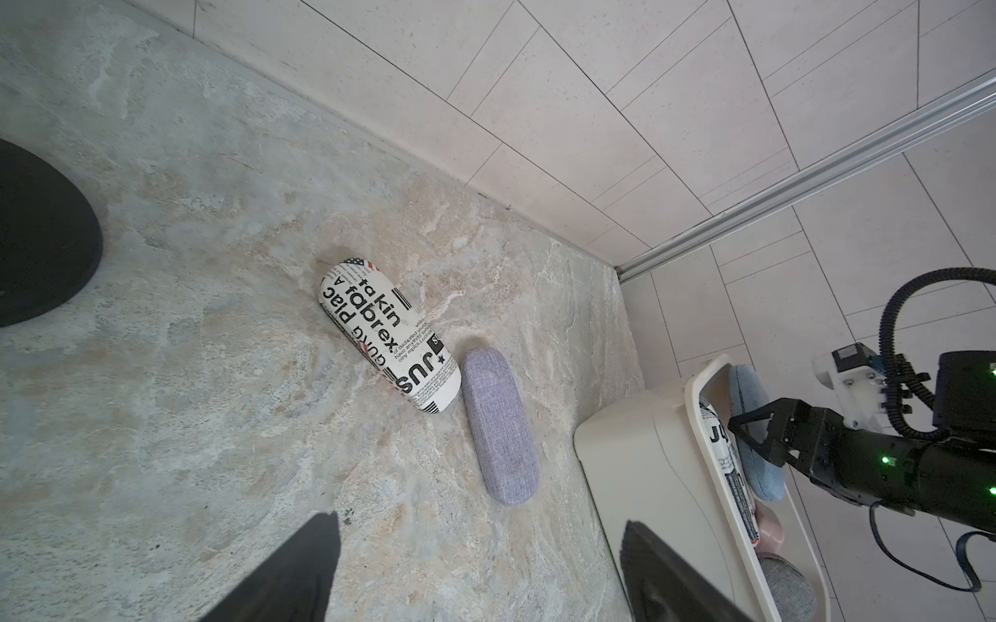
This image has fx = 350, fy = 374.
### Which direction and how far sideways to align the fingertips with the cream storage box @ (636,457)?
0.175 m right.

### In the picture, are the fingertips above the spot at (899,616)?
Yes.

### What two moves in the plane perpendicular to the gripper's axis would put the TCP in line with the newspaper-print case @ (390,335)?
0.083 m left; 0.058 m down.

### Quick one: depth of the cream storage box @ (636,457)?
0.397 m.

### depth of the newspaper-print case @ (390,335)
0.308 m.

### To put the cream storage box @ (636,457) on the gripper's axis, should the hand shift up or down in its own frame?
Down.

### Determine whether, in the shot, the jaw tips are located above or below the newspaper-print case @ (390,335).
Below.

